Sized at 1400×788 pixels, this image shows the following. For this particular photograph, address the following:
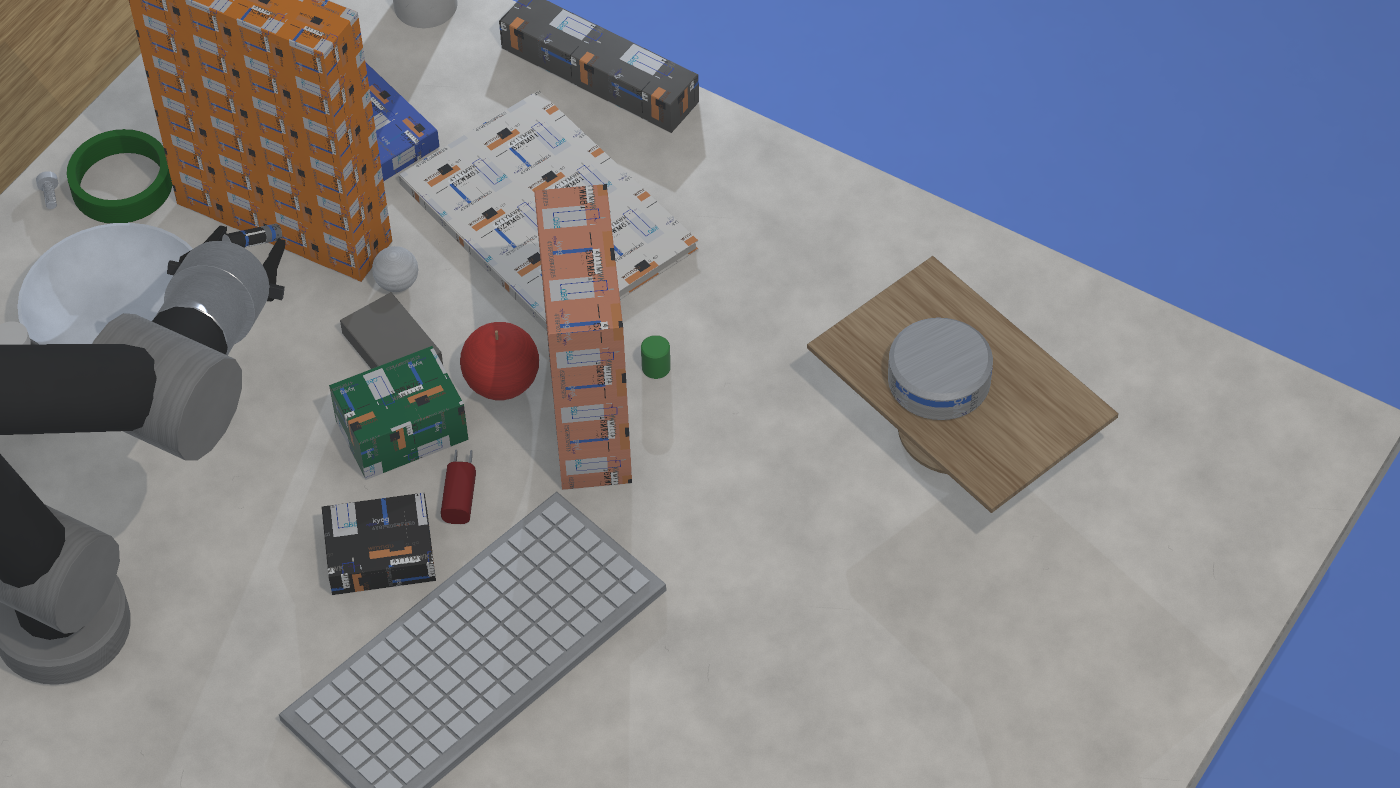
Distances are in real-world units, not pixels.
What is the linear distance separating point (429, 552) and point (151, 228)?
42.6 centimetres

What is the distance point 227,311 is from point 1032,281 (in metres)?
0.731

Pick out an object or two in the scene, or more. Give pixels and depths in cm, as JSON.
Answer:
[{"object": "book", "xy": [501, 206], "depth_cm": 271.4}]

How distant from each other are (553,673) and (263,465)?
331mm

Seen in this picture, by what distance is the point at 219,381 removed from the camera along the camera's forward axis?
7.416 ft

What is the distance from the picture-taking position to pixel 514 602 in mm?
2461

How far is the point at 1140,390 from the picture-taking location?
2.599 m

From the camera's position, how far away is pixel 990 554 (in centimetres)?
250.2

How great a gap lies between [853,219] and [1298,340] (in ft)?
2.934

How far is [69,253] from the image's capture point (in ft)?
8.765

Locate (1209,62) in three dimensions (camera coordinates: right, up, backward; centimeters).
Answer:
(61.5, 40.0, -367.7)

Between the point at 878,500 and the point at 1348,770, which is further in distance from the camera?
the point at 1348,770

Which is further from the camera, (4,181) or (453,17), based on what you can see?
(4,181)

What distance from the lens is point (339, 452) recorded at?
257.3 cm

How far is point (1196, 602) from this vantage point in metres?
2.472

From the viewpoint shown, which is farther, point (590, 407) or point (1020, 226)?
point (1020, 226)

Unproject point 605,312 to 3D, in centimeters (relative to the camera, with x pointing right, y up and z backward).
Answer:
(-7.4, 6.4, -238.5)

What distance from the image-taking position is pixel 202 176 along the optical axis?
2680 mm
